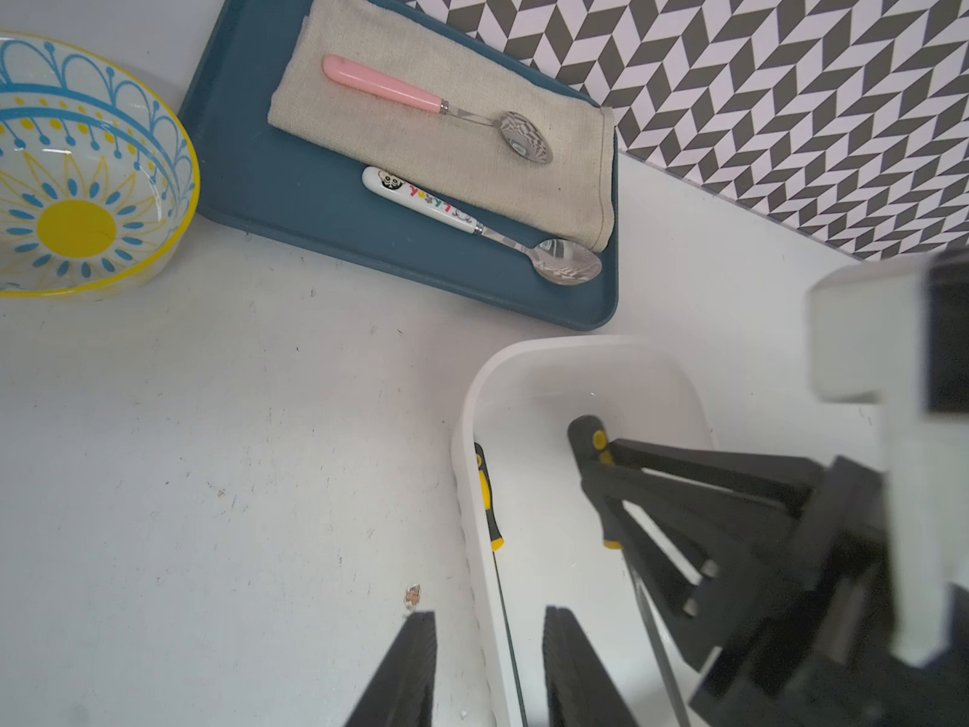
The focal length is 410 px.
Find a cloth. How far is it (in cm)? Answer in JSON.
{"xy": [454, 157], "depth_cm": 32.4}
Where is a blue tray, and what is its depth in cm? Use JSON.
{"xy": [256, 162], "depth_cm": 28.0}
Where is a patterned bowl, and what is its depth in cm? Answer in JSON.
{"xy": [26, 162], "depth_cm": 22.4}
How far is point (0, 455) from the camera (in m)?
0.199
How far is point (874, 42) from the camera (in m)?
0.333
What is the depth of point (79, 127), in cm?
23.1
